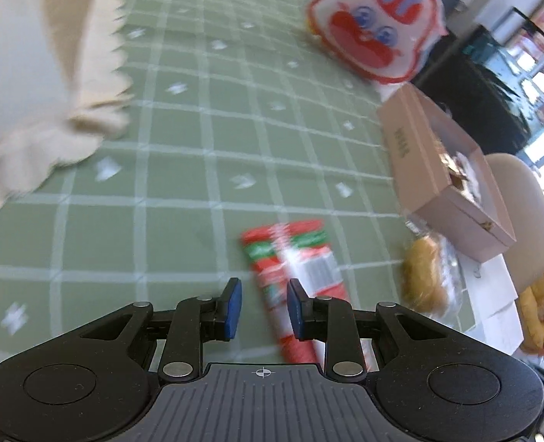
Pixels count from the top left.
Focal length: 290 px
Pick the nearer of the pink box at column 442, row 162 and the red snack packet at column 291, row 266. -> the red snack packet
Pick the nearer of the rabbit-face bag at column 372, row 27 and the wrapped bun at column 422, row 274. -> the wrapped bun
Pick the nearer of the green checked tablecloth at column 184, row 154 and the spot at column 196, row 47. -> the green checked tablecloth at column 184, row 154
Pick the nearer of the spot at column 371, row 40 and the spot at column 229, row 303. -> the spot at column 229, row 303
